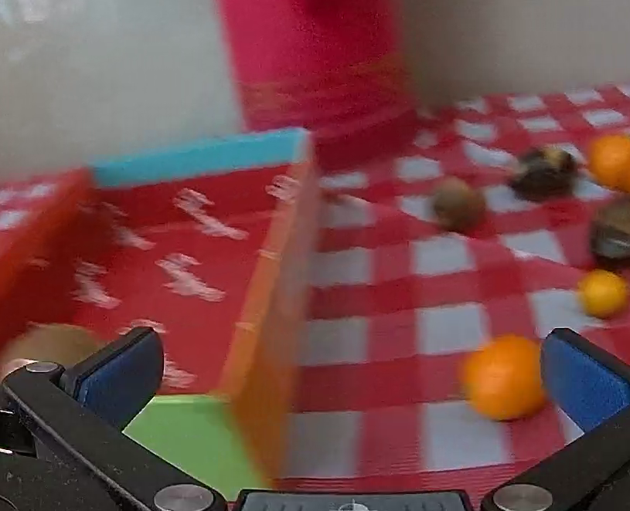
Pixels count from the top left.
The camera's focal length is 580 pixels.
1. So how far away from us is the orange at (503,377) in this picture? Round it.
19 cm
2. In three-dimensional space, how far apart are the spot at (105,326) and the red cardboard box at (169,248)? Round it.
8 cm
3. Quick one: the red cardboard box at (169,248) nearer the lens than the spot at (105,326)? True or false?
false
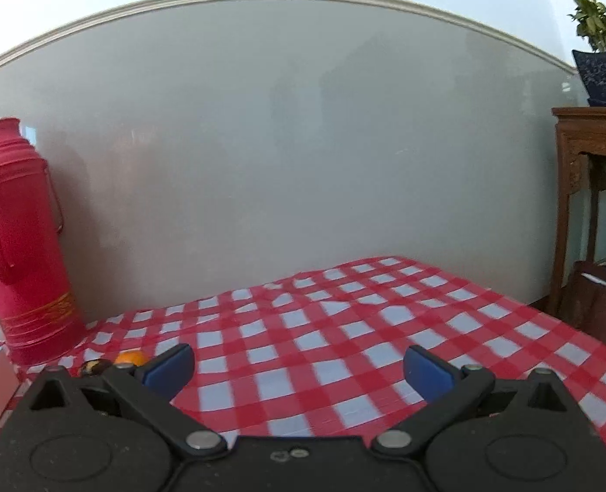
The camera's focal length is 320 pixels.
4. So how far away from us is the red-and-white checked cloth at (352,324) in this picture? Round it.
37 cm
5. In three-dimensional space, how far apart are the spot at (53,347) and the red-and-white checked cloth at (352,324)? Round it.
42 cm
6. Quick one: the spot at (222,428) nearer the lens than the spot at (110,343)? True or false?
true
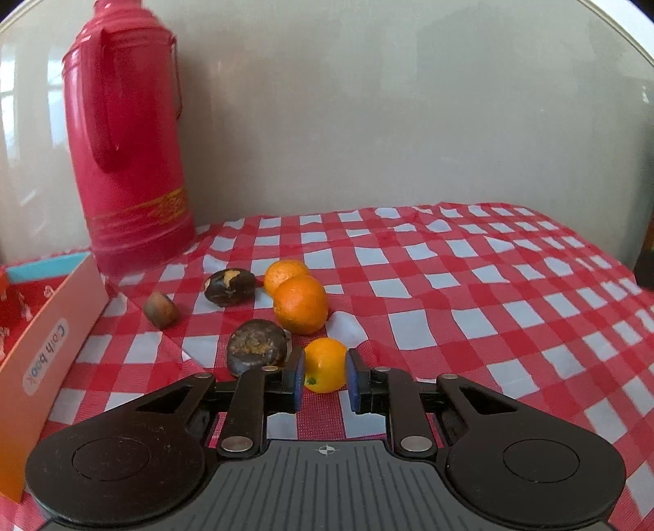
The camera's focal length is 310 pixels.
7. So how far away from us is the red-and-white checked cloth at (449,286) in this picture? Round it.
27 cm
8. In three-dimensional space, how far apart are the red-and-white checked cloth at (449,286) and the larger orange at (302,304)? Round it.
15 cm
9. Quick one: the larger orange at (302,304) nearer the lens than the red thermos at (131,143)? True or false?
true
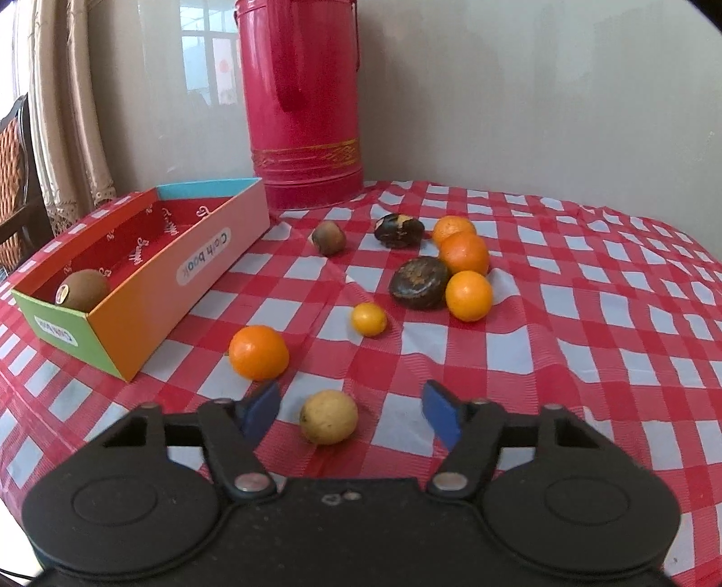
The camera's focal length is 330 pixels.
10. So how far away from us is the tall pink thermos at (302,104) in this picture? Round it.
32 cm
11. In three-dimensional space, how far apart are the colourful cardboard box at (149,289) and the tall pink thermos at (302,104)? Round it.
25 cm
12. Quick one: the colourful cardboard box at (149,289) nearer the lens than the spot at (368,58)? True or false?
true
